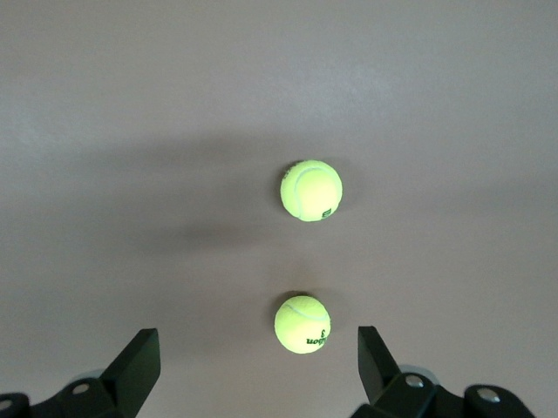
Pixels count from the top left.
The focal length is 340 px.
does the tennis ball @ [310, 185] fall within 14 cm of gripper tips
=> no
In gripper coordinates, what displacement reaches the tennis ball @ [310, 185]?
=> 4.3 cm to the right; 6.4 cm up; 19.4 cm forward
